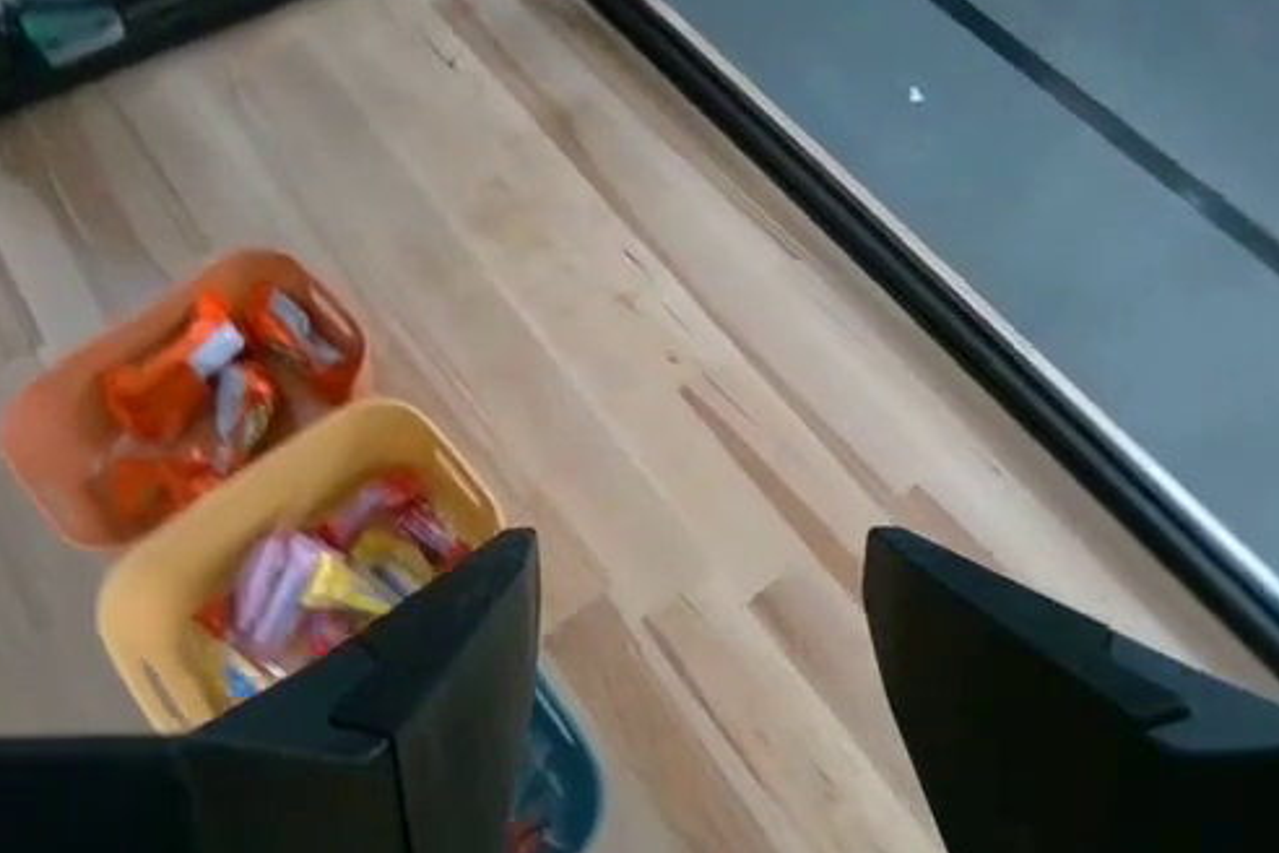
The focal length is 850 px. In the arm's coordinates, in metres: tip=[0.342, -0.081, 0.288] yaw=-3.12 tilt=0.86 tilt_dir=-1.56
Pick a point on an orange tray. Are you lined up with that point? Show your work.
Orange tray: at (61, 433)
Spot straight below the gripper: (653, 786)
Gap right in the picture ≈ -0.285 m
Gap up in the picture ≈ 0.151 m
Picture right, in the arm's axes = (cos(yaw), sin(yaw)) = (cos(-3.12), sin(-3.12)) = (-1.000, -0.022)
Picture up, in the arm's axes = (-sin(yaw), cos(yaw)) = (0.022, -1.000)
Move = gap right × picture right + gap up × picture up = -0.285 × (-1.000, -0.022) + 0.151 × (0.022, -1.000) = (0.288, -0.145) m
Goal = tip + move = (0.342, -0.081) + (0.288, -0.145) = (0.630, -0.226) m
Length of the move = √(0.288² + (-0.145)²) = 0.322 m
Lined up (within 0.02 m)? 0.322 ≥ 0.02, so no
